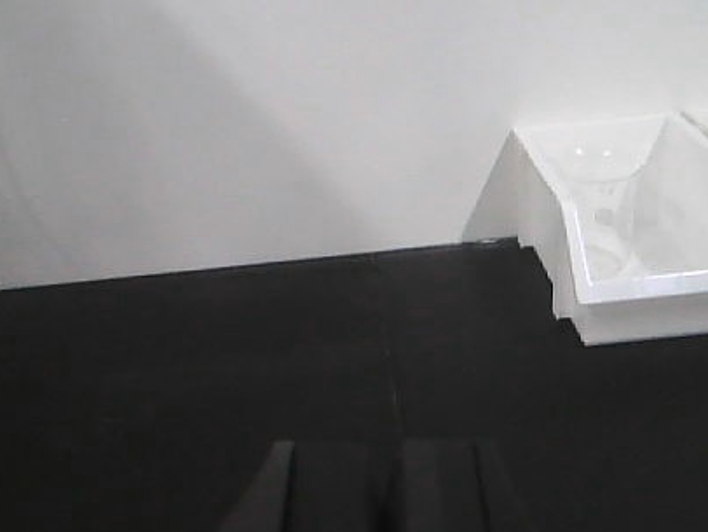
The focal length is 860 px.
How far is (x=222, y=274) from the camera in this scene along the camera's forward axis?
0.833 metres

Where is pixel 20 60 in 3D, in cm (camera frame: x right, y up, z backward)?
(-28.2, 17.4, -74.9)

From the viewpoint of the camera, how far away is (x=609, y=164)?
31.41 inches

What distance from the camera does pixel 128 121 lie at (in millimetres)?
778

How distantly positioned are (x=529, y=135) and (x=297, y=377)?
31.5 centimetres

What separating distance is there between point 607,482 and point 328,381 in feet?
0.736

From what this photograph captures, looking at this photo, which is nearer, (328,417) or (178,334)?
(328,417)

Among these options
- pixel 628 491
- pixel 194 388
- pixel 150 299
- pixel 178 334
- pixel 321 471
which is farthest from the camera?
pixel 150 299

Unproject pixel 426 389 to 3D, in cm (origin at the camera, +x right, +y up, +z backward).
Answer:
(5.4, -9.2, -63.6)

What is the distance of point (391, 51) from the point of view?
762 mm

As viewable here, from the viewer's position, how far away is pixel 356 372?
666 mm

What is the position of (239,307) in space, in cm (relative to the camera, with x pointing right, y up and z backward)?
(-10.2, -3.8, -77.4)

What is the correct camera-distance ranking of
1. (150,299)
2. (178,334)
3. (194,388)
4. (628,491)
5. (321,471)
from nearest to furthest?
1. (321,471)
2. (628,491)
3. (194,388)
4. (178,334)
5. (150,299)

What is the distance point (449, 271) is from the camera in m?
0.797

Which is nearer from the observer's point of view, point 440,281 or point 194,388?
point 194,388

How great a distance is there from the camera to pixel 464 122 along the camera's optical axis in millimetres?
797

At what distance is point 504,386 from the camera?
630 mm

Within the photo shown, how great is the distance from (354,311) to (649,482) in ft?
0.990

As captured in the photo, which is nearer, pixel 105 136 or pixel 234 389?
pixel 234 389

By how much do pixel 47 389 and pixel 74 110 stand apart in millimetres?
248

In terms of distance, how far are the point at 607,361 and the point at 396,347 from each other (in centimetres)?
16.4

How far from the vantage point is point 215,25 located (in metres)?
0.744

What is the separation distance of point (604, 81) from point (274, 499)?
0.753 metres
